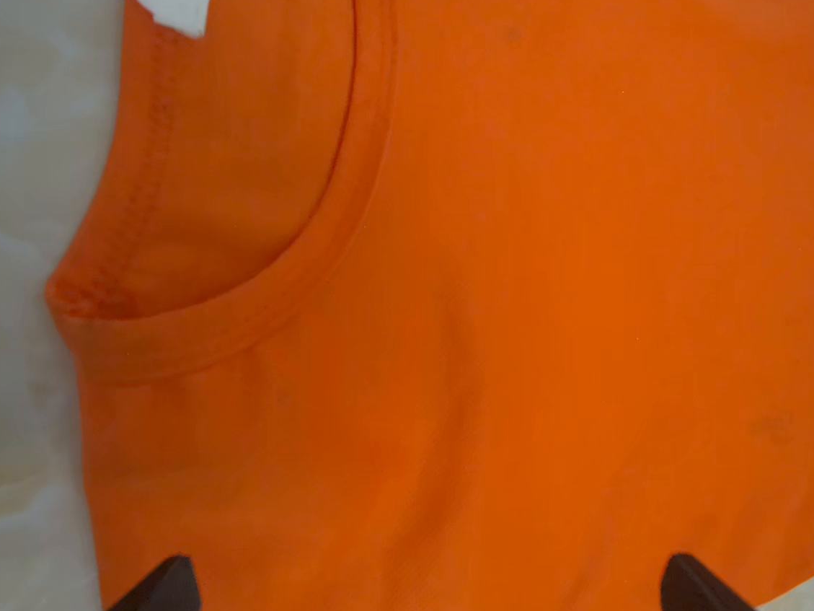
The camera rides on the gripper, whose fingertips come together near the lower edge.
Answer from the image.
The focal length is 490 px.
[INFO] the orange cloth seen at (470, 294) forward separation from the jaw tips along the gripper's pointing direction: 10.0 cm
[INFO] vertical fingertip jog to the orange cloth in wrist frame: up by 1.2 cm
